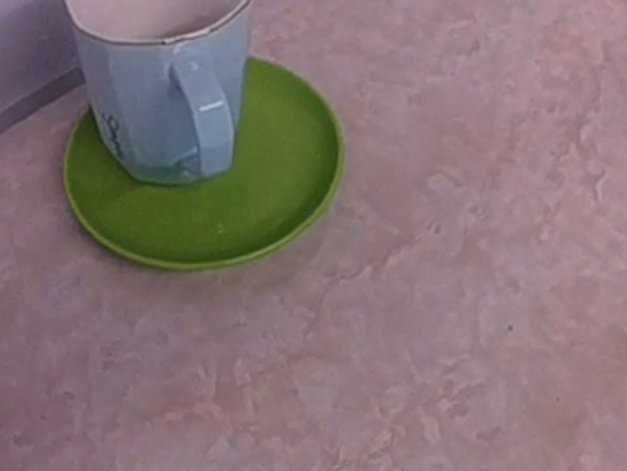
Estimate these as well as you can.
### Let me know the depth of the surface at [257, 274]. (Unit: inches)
13.2 in

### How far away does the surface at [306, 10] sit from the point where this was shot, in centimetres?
45.5 cm

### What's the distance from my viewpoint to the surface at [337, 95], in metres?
0.409 m

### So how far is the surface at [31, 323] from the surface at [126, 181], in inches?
3.6 in

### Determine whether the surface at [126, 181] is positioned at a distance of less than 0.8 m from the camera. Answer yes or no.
Yes

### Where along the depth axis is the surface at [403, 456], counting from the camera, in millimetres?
286 mm

